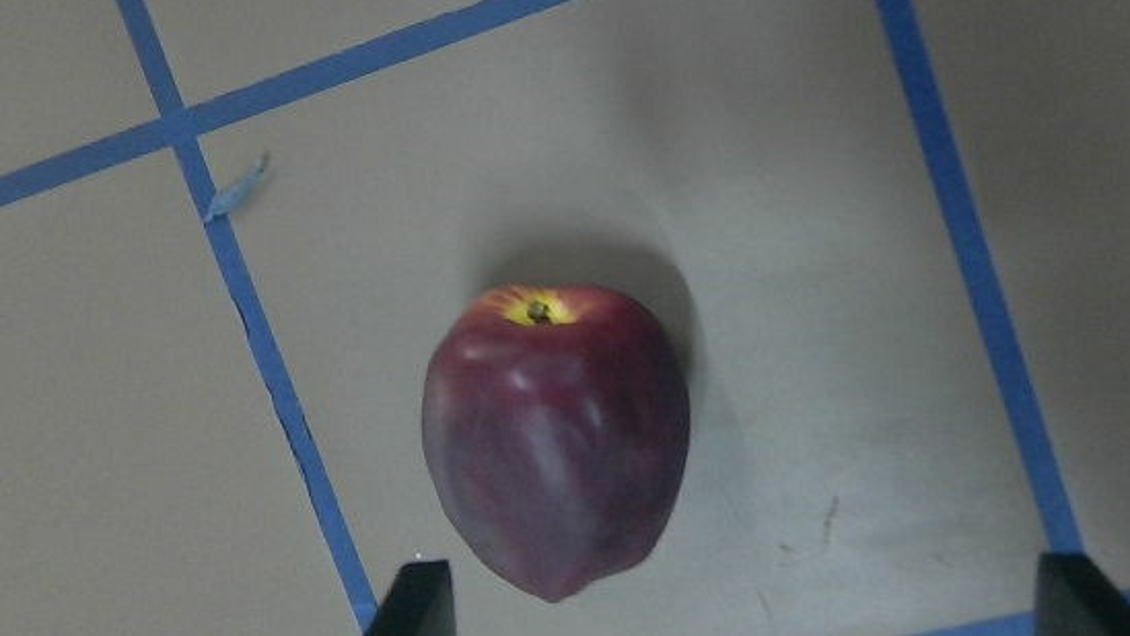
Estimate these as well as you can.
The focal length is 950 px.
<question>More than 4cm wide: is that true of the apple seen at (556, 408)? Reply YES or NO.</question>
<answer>YES</answer>
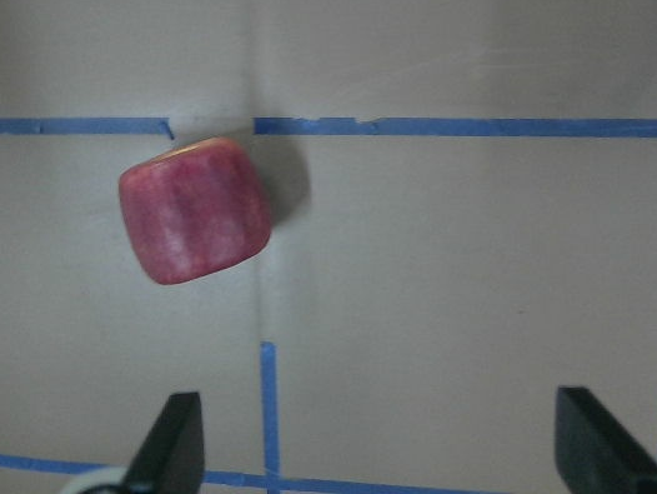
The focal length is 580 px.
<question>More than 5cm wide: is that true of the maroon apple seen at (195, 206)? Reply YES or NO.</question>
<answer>YES</answer>
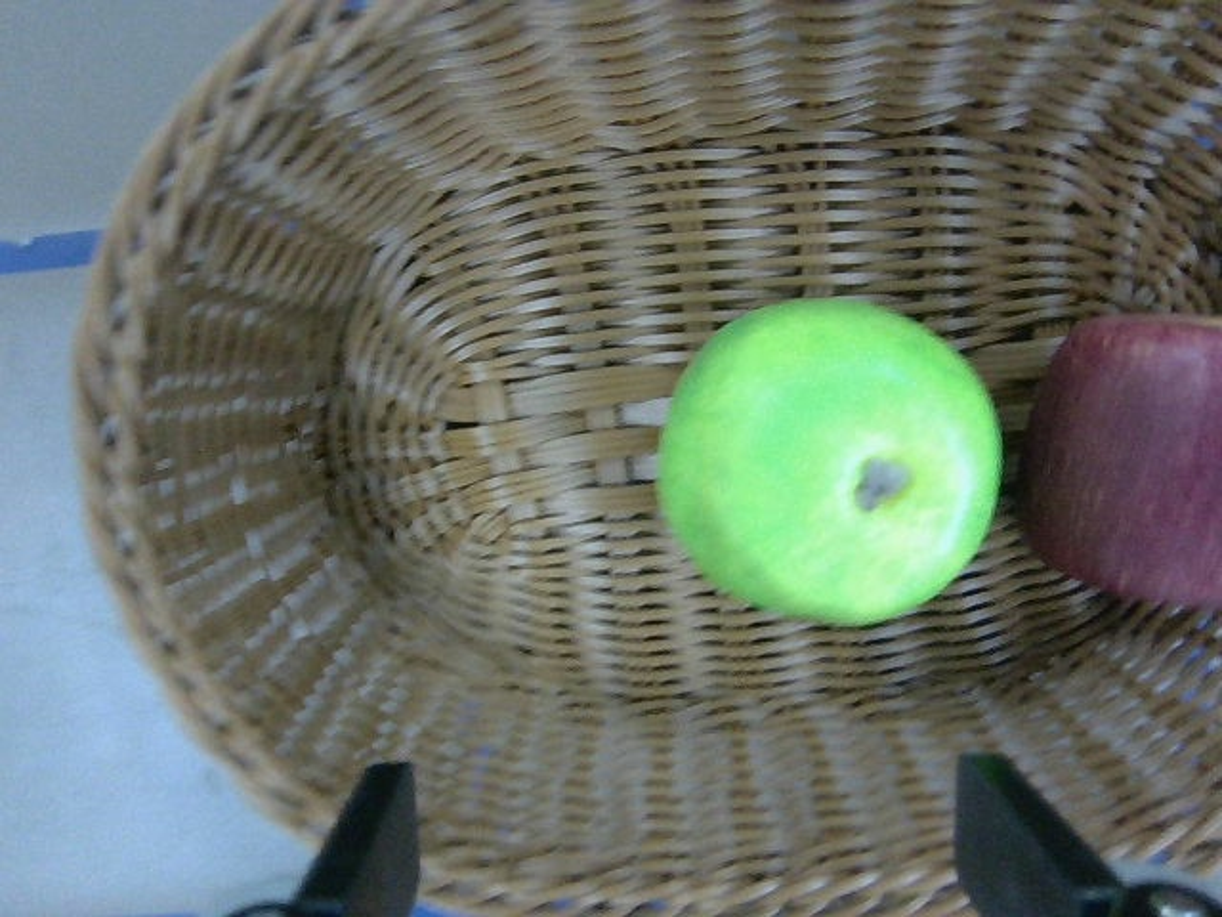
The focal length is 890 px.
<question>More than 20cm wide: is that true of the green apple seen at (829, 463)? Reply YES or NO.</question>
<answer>NO</answer>
